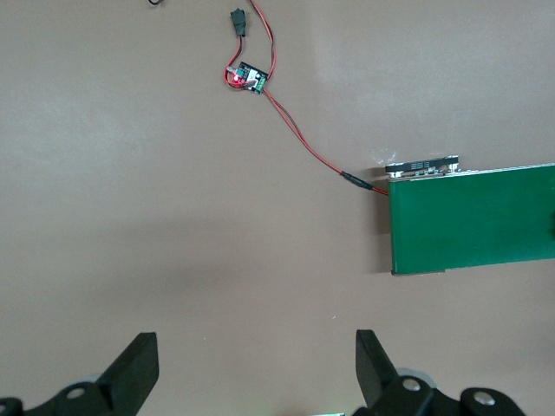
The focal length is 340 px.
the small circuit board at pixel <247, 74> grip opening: 3.4 cm
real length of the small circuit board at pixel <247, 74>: 4.9 cm
